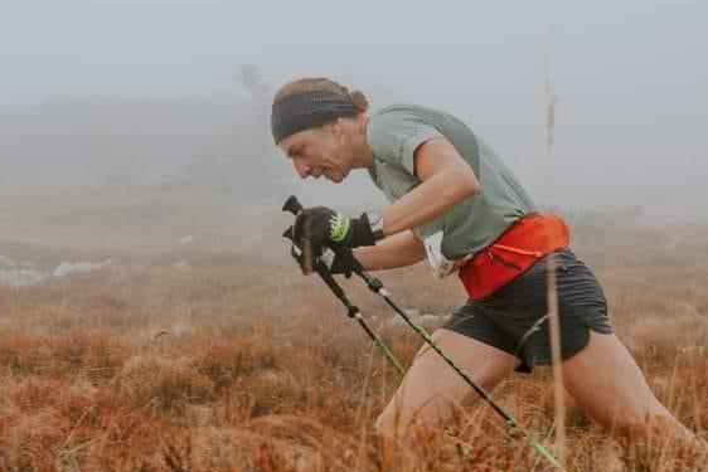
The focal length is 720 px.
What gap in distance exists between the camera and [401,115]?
10.6 ft

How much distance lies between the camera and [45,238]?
38.1 meters

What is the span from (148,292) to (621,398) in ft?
48.0

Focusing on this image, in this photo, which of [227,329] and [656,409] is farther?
[227,329]

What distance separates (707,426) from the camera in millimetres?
4627

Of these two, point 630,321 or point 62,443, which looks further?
point 630,321

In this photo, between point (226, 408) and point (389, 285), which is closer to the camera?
point (226, 408)

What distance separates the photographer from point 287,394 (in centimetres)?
671

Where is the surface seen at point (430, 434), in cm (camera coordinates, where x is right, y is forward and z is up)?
(27, 251, -70)

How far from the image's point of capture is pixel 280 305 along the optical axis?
45.4 feet

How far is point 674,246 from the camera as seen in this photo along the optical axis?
25.3 meters

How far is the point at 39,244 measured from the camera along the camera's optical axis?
97.4ft

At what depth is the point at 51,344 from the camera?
28.6 ft

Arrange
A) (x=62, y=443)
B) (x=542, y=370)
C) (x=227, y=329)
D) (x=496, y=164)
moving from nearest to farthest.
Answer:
(x=496, y=164), (x=62, y=443), (x=542, y=370), (x=227, y=329)

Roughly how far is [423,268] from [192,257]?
7.61 metres

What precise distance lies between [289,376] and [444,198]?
15.5 ft

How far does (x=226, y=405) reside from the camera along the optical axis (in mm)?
6001

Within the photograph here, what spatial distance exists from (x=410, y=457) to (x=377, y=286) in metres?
1.48

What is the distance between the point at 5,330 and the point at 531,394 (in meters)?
8.01

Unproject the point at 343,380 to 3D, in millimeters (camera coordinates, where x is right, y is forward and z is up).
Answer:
(-80, 7178, -1432)

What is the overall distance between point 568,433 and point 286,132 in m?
2.94

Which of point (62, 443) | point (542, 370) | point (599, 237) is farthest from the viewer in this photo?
point (599, 237)

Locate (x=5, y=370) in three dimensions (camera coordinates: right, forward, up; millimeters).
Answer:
(-3420, 7838, -1354)
